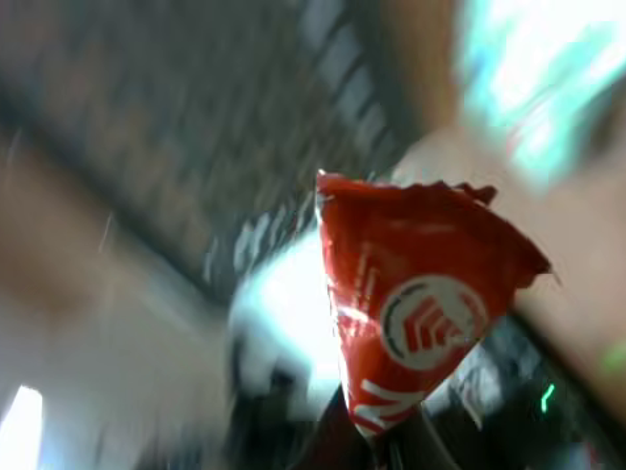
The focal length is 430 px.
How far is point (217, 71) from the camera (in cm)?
30.9
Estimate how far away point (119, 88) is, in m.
0.299
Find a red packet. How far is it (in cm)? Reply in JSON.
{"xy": [412, 310], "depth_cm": 6.1}
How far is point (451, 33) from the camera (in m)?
0.253
